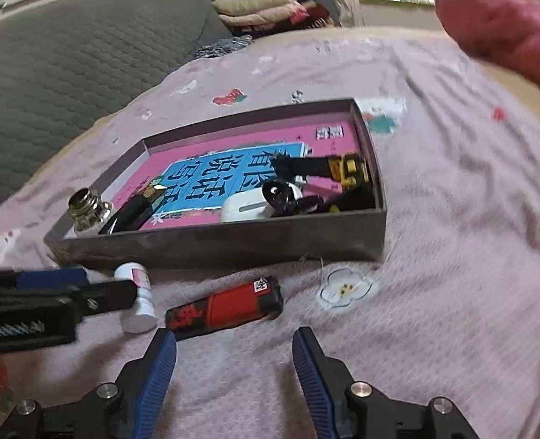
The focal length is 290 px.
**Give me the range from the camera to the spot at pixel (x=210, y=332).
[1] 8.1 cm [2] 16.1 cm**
[2]

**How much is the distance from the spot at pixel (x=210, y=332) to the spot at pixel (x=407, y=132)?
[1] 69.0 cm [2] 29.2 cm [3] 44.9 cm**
[2]

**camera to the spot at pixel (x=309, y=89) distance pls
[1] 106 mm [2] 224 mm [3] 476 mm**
[3]

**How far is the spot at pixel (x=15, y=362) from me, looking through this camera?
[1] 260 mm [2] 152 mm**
[2]

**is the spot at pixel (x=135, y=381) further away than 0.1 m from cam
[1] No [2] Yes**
[1]

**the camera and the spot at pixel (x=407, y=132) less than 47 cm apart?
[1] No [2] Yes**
[2]

